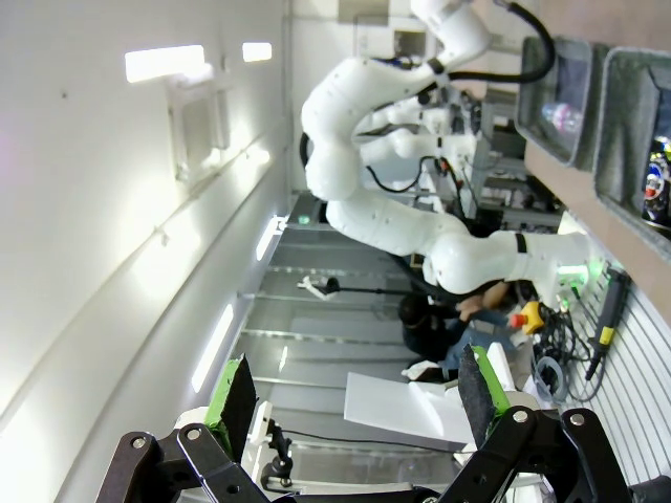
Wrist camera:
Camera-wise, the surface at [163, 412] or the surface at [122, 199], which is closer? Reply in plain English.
The surface at [122, 199] is nearer the lens.
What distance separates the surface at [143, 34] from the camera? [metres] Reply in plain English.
1.90 m or so.
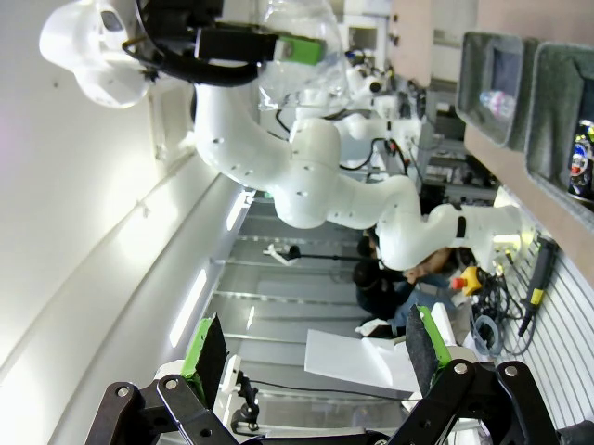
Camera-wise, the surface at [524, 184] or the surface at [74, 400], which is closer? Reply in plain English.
The surface at [524, 184] is nearer the lens.
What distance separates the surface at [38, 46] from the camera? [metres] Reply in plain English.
1.15 m or so.
